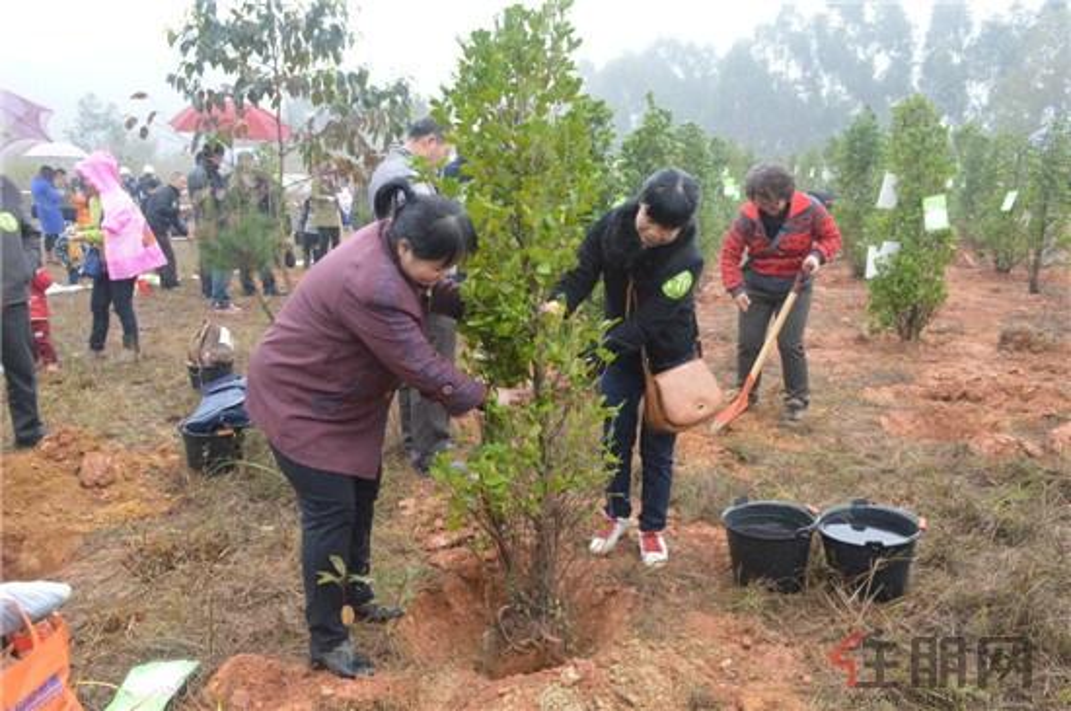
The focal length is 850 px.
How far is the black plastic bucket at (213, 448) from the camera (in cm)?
455.9
